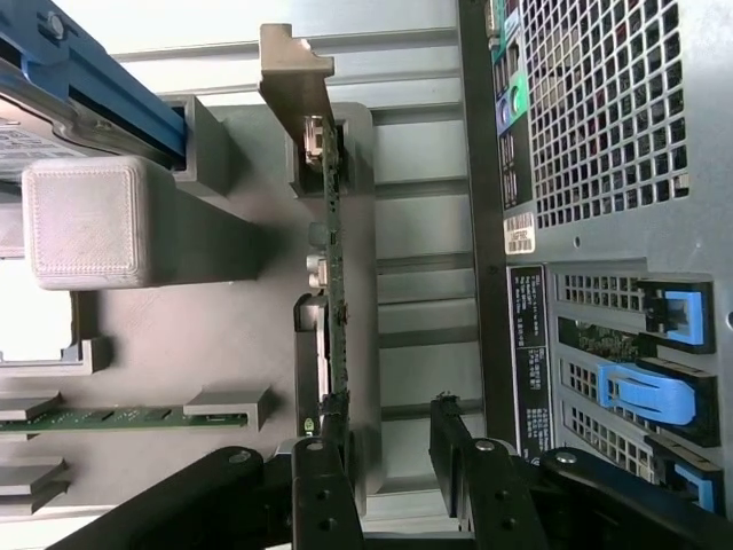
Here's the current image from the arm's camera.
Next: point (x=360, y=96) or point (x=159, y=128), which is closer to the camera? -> Point (x=159, y=128), I think.
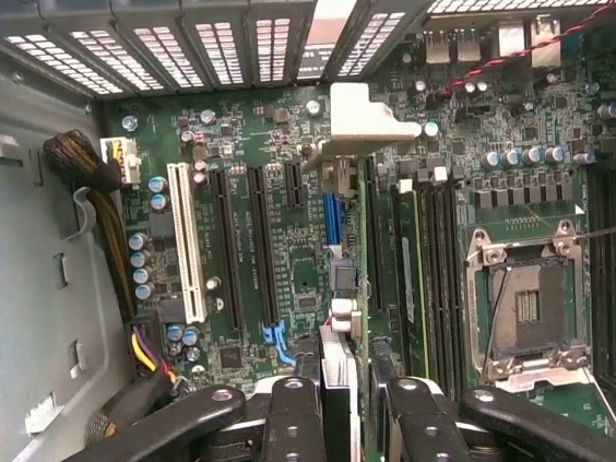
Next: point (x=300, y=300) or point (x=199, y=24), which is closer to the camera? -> Point (x=199, y=24), I think.
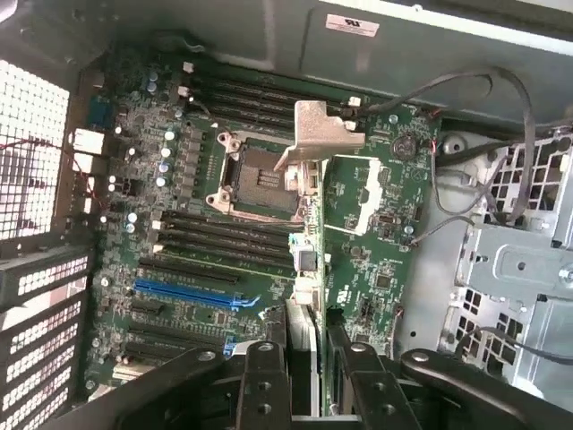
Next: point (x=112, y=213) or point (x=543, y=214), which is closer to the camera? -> Point (x=543, y=214), I think.
